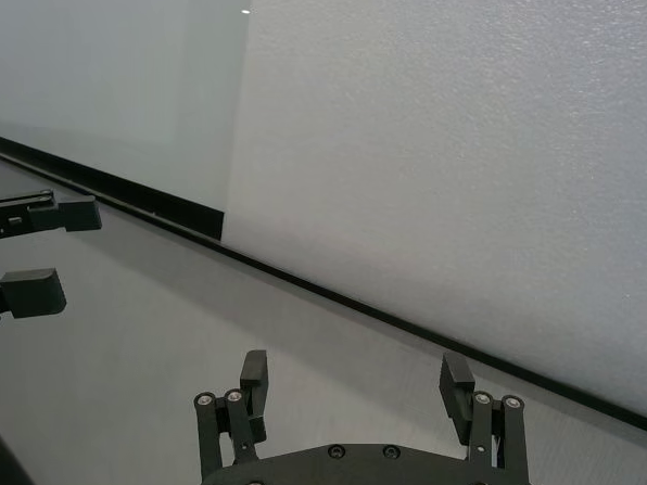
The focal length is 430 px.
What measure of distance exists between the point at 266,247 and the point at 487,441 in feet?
1.579

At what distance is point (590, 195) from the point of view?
369 millimetres

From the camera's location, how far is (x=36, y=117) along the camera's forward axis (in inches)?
37.91

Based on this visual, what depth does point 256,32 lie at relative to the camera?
0.566m

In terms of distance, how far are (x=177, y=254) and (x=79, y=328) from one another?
15.92 inches

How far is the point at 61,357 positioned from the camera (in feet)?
3.361

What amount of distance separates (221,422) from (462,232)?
13.77 inches

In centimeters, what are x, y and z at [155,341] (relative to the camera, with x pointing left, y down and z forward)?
(31.1, 18.3, 79.1)

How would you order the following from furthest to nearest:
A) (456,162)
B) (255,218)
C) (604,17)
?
1. (255,218)
2. (456,162)
3. (604,17)

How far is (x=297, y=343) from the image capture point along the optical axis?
0.598 meters

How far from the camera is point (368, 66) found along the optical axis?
1.571ft

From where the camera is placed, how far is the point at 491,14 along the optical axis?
400mm

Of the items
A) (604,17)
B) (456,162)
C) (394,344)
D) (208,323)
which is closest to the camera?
(604,17)

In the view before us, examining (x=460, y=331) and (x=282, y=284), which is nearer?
(x=460, y=331)

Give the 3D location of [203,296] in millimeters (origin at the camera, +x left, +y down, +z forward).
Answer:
(197, 90, 705)

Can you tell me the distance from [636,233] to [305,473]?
1.216 ft

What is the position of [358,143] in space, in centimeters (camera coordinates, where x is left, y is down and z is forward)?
(-4.1, -11.4, 49.6)

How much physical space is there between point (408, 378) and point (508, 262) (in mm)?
188

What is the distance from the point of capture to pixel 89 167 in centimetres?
86.0

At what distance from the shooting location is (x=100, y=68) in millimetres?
793

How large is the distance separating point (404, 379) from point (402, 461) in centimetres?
42.6

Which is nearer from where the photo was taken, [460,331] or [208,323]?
[460,331]

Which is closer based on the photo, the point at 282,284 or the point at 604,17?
the point at 604,17
